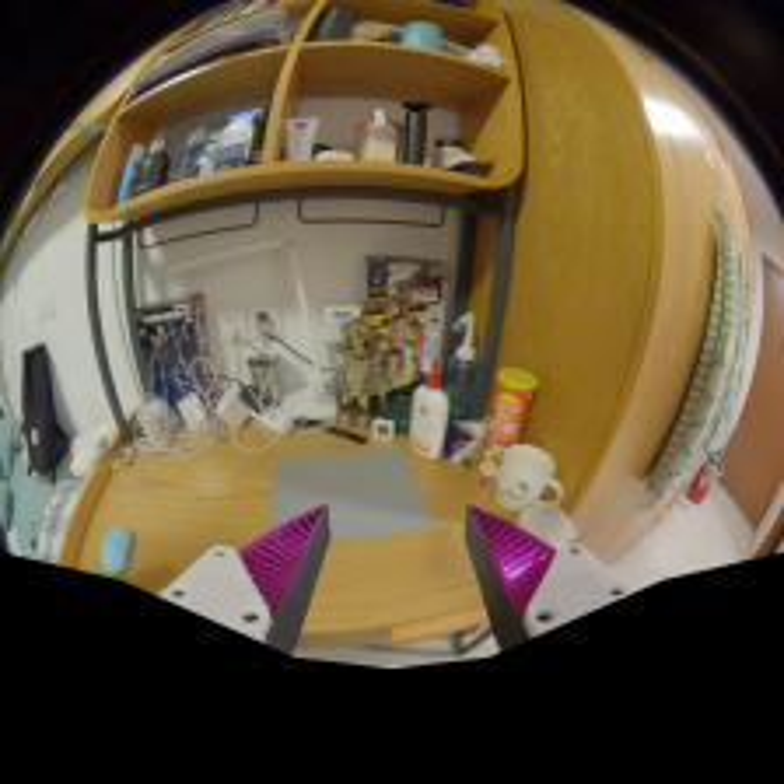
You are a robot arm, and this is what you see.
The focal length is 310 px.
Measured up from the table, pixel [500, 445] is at 3.6 inches.
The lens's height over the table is 16.1 inches.
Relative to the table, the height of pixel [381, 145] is 22.6 inches.
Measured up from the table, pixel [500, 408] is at 6.3 inches.
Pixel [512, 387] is 8.1 inches above the table.
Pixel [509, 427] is 5.1 inches above the table.
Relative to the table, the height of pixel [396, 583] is 0.0 inches.
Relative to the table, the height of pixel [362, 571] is 0.0 inches.
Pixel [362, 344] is 7.1 inches above the table.
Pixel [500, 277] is 14.0 inches above the table.
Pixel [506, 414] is 6.0 inches above the table.
